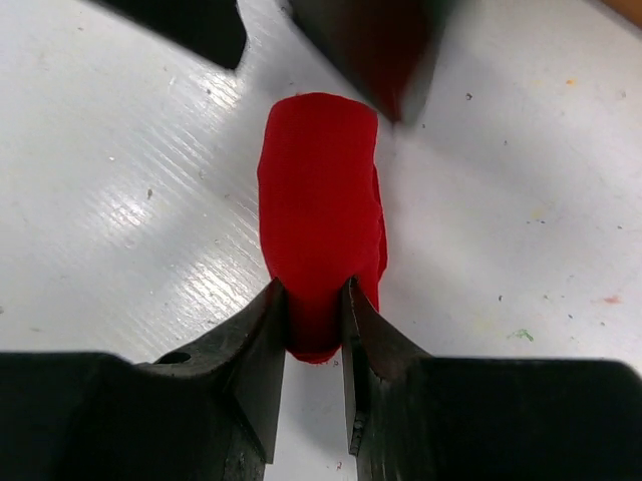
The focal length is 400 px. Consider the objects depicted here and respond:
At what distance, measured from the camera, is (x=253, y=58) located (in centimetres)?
16.8

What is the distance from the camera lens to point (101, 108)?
0.558ft

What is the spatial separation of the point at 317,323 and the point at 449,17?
138mm

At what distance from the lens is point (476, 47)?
165 mm

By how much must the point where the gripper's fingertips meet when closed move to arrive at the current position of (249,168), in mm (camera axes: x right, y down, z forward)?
(-29, -48, 18)

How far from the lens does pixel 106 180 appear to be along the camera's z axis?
0.170 metres

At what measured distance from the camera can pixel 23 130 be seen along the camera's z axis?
0.561 ft

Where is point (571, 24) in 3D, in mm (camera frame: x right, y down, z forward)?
(102, -90, 164)

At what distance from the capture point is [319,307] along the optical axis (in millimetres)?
125

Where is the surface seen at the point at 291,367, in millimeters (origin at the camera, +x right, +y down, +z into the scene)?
(-16, 54, 165)

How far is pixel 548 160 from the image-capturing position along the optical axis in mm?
163

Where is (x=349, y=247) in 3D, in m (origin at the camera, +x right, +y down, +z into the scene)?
(0.006, 0.003, 0.126)

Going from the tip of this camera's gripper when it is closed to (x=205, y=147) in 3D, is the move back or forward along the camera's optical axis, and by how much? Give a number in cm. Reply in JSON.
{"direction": "forward", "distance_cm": 1.9}

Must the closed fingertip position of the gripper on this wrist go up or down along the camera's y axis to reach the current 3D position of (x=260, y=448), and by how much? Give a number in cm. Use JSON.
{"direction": "down", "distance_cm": 2.9}

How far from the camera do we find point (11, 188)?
171 millimetres

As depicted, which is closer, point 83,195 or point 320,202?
point 320,202

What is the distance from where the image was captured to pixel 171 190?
0.168m

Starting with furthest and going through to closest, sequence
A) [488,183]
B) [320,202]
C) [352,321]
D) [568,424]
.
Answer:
[488,183] → [320,202] → [352,321] → [568,424]

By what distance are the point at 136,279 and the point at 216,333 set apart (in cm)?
9.6

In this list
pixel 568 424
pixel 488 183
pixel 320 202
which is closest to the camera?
pixel 568 424

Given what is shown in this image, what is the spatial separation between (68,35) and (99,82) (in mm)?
25

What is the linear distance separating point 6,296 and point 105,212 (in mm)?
57

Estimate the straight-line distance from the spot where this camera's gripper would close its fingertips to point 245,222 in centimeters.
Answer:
4.3

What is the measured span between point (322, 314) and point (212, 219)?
71mm

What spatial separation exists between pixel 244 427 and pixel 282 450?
0.107 meters

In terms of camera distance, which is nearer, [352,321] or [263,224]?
[352,321]

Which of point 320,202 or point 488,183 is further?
point 488,183
